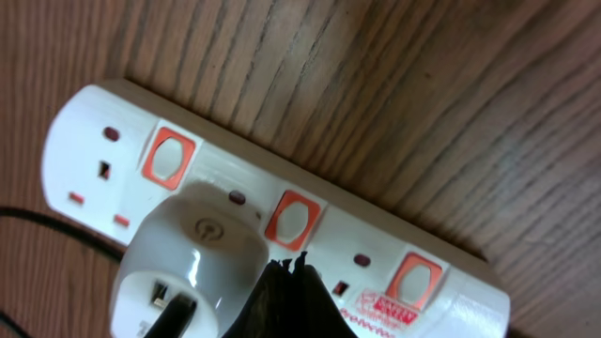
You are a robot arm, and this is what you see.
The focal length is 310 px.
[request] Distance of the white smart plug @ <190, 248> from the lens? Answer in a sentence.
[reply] The white smart plug @ <190, 248> is at a depth of 3.6 inches.
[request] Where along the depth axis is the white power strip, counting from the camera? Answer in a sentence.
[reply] The camera depth at the white power strip is 4.7 inches.
